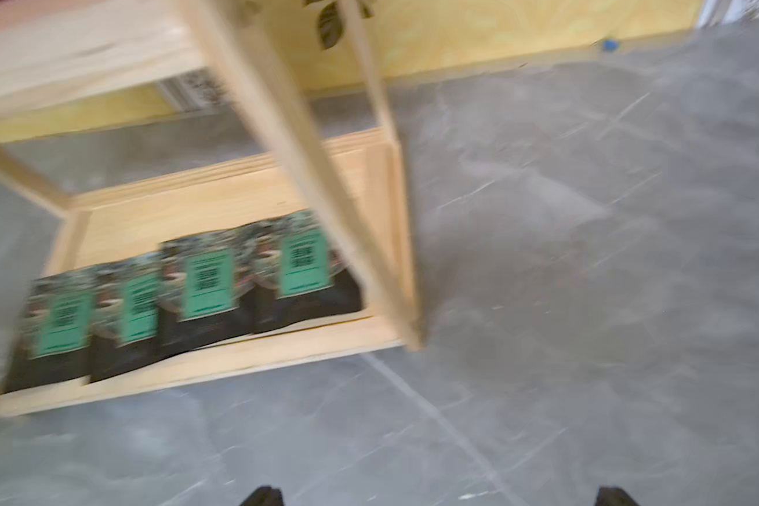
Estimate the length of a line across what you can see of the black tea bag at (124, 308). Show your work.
Actual span ~ 8.7 cm
Edges: (124, 260), (124, 372)
Apparent span = 372 - 260 = 112 px
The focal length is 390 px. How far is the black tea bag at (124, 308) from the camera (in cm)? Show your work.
Depth = focal length * actual span / apparent span = 390 * 8.7 / 112 = 30.3 cm
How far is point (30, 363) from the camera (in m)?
0.282
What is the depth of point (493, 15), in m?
0.372
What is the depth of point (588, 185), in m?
0.310
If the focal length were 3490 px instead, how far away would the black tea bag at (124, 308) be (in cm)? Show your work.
Depth = focal length * actual span / apparent span = 3490 * 8.7 / 112 = 271.1 cm
